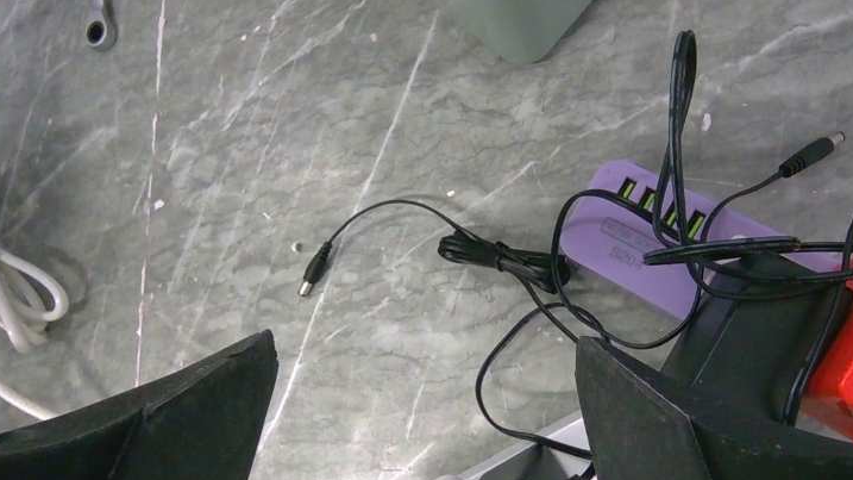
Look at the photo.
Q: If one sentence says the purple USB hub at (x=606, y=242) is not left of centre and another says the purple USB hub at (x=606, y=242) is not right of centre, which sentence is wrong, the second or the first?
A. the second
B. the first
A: A
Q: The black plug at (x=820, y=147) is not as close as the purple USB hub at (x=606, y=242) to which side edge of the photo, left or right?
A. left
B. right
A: A
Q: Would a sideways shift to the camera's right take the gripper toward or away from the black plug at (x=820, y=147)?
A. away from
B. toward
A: B
